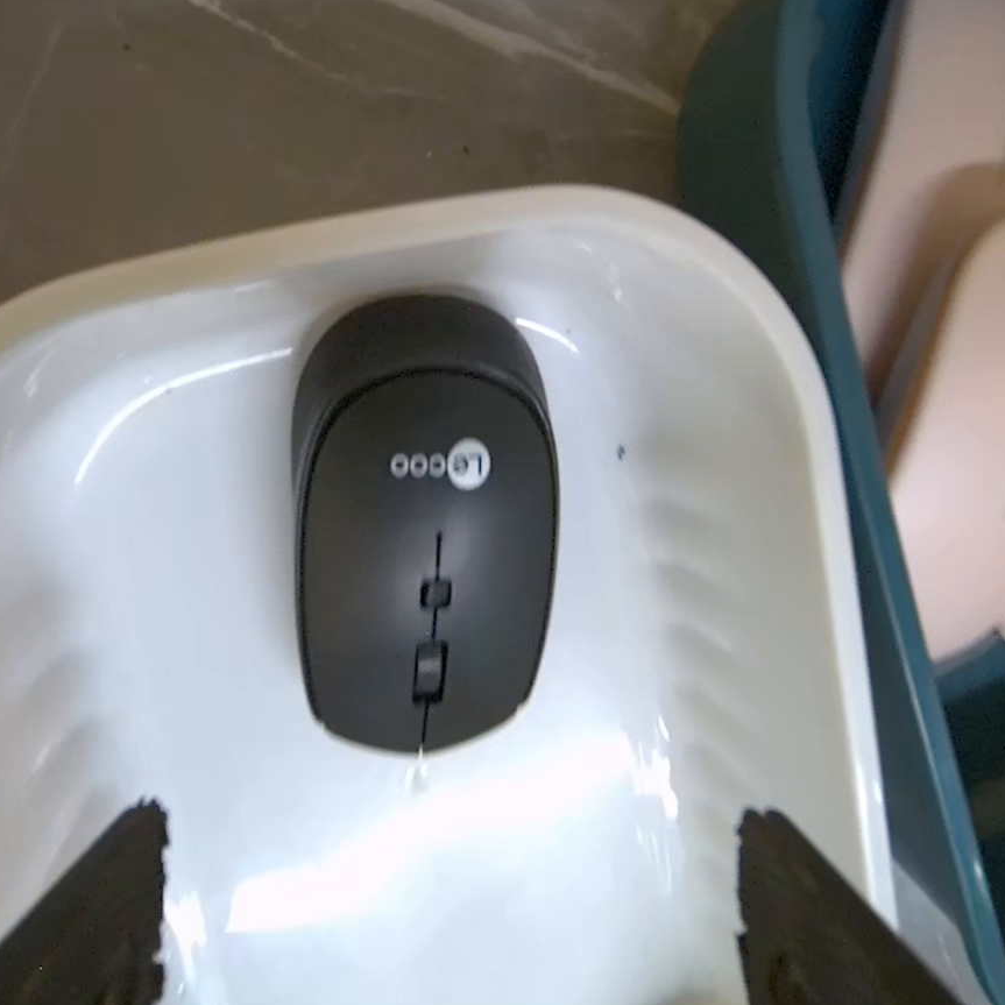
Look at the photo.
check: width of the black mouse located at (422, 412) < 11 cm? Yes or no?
yes
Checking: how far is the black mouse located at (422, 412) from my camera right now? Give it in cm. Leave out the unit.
15.9
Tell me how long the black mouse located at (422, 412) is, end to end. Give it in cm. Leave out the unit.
9.6
